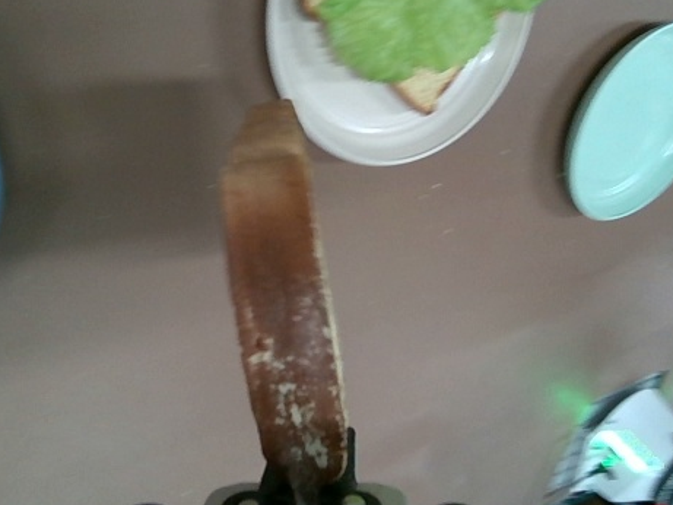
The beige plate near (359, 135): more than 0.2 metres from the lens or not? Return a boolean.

True

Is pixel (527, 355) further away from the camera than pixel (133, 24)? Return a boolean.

True

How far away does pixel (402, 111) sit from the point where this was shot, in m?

0.416

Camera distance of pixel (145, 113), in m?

0.338

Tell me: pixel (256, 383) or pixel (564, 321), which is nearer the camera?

pixel (256, 383)

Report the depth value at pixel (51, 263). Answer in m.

0.357

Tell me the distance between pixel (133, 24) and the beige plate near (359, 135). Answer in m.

0.166

